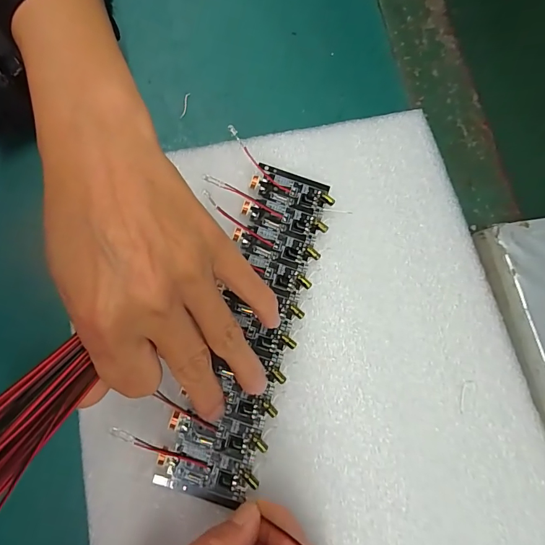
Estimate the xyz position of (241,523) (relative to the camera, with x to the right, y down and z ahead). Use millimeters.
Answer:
(-15, 101, 180)

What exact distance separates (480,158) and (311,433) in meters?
0.191

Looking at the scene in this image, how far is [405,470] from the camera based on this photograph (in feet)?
0.695

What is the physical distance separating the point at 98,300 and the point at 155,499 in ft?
0.381

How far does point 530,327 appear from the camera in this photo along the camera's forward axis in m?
0.224

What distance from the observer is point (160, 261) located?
137 millimetres

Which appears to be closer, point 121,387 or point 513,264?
point 121,387

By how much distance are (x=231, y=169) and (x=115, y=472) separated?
6.40 inches

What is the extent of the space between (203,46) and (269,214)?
127 millimetres

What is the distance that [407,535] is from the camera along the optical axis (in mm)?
208

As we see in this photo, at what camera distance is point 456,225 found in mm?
236

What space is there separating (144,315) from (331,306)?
112mm

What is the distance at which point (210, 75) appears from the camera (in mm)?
246

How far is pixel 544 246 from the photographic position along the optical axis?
22.8 centimetres

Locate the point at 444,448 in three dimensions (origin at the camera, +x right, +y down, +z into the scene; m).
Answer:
(0.078, 0.080, 0.216)

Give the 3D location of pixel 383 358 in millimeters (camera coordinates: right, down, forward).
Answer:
(53, 41, 219)

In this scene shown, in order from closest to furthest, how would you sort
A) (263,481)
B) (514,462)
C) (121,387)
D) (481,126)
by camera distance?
1. (121,387)
2. (263,481)
3. (514,462)
4. (481,126)

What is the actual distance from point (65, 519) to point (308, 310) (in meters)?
0.175

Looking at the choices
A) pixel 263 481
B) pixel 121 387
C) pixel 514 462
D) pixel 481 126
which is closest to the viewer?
pixel 121 387

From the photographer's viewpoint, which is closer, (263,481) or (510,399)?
(263,481)

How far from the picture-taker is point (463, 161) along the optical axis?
0.257 m

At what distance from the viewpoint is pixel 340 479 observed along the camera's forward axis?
207mm

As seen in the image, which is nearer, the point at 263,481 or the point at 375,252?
the point at 263,481
